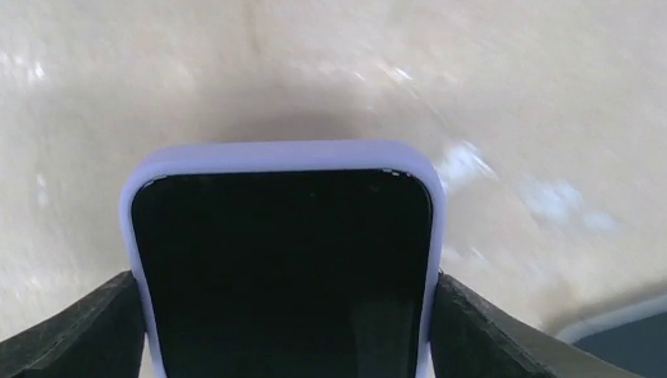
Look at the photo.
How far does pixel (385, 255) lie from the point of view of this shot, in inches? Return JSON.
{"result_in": 5.1}
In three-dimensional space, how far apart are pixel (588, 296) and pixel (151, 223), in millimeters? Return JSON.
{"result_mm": 153}
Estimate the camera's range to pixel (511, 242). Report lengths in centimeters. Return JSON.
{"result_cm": 18.7}
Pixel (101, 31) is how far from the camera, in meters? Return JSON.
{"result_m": 0.149}
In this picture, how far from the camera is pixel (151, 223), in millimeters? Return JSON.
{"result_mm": 122}
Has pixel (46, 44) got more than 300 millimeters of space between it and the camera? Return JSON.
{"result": false}
